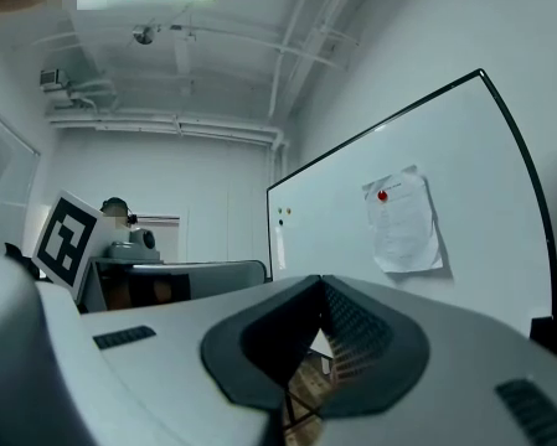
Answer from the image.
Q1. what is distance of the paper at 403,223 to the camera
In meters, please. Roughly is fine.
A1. 0.46 m.

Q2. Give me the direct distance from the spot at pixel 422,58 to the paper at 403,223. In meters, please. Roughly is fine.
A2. 0.99 m.

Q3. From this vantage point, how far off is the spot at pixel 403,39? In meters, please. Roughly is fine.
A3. 0.63 m.

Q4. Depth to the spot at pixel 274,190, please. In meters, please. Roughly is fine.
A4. 1.06 m.

